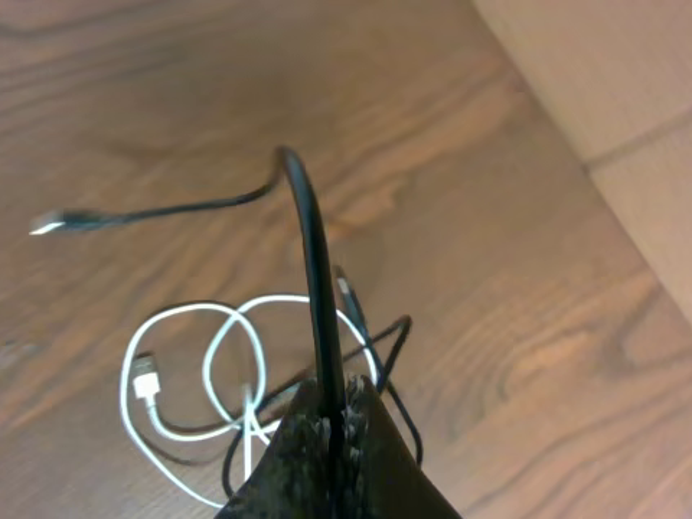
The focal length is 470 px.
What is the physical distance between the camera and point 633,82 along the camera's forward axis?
361 millimetres

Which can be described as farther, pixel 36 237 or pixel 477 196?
pixel 477 196

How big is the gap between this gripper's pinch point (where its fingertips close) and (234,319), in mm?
264

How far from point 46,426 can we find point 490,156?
1.330 ft

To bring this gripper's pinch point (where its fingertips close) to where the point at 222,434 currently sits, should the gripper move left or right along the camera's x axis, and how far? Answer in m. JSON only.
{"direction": "left", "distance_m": 0.083}

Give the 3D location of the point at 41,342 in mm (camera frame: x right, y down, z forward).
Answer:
(-213, 58, 315)

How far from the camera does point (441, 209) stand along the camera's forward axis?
40.0 centimetres

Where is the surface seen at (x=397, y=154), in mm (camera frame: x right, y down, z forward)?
(43, -89, 401)

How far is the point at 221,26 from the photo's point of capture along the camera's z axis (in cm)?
39.0

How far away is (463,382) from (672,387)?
19.2 centimetres

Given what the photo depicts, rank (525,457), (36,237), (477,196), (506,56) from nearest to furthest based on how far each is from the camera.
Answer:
(36,237)
(525,457)
(477,196)
(506,56)

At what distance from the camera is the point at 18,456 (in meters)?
0.299

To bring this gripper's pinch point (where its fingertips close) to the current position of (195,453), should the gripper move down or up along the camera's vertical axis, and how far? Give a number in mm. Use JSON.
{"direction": "down", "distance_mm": 102}

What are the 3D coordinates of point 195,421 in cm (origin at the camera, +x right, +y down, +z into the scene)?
(-10.7, 11.5, 32.7)

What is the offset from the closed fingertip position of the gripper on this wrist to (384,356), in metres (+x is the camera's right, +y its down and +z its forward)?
(0.034, 0.041, 0.270)

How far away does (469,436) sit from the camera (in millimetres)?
366

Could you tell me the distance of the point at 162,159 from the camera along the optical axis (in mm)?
358

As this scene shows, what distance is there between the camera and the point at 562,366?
395 millimetres

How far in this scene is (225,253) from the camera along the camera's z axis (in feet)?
1.163

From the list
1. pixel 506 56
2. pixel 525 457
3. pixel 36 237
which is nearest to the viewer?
pixel 36 237

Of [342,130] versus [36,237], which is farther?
[342,130]

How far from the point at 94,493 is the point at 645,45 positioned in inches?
19.46

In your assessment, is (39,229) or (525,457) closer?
(39,229)

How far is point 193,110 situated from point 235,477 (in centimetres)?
28.2

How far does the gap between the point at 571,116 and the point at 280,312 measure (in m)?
0.308

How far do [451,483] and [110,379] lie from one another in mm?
262

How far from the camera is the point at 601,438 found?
38.9 centimetres
